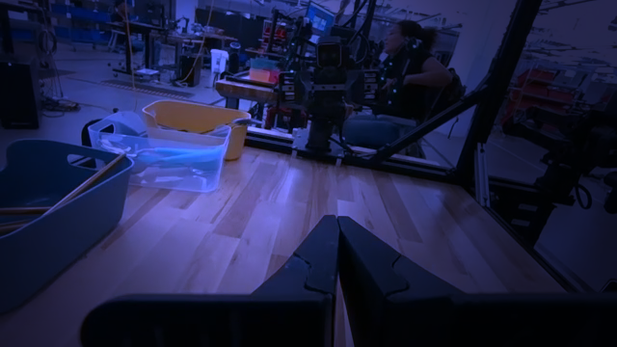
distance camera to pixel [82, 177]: 0.390 metres
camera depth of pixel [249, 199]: 0.514 metres
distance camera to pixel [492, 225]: 0.582 metres
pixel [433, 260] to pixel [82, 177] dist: 0.477 metres
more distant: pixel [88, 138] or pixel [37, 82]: Pixel [37, 82]
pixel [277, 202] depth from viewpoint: 0.520 metres
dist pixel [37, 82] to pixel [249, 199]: 3.492 metres
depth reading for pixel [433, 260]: 0.437 metres
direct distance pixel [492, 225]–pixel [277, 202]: 0.404 metres
